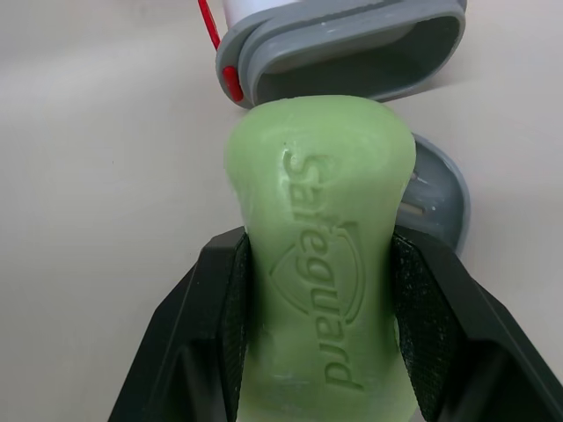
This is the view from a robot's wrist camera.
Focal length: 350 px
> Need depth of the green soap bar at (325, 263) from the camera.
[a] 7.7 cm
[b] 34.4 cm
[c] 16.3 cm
a
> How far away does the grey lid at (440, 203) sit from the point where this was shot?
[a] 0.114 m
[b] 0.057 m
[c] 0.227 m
a
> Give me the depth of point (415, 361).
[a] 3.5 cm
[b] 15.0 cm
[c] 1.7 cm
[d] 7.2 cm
d
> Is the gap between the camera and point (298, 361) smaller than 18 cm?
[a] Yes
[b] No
a
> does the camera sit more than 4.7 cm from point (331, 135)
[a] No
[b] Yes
b
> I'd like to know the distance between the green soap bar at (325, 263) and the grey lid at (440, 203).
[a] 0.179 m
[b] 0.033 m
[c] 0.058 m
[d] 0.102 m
c
